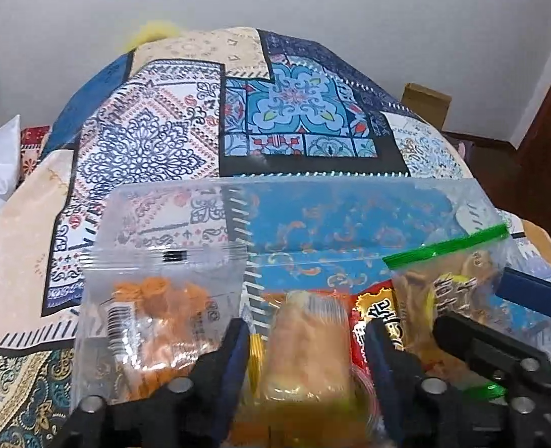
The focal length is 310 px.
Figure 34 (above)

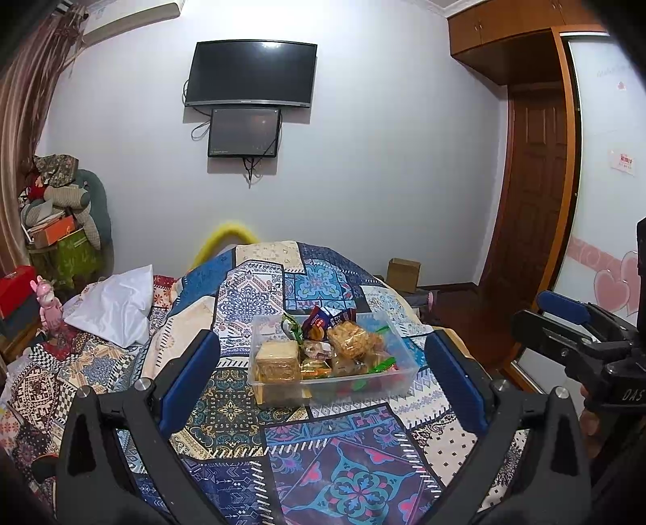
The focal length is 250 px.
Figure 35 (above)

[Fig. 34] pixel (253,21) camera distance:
1013 millimeters
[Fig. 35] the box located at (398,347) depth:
399 millimeters
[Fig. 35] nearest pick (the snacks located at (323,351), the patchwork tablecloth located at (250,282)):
the snacks
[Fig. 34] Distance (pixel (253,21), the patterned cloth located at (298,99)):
886 millimeters
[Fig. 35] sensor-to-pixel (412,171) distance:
1555 millimeters
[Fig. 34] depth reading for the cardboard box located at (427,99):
1048 millimeters
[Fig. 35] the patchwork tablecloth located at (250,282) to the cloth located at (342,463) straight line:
481 millimeters
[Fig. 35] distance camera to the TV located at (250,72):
1028 millimeters
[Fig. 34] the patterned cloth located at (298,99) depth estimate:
388 millimeters
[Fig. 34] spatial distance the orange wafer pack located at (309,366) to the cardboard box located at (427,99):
1228 millimeters
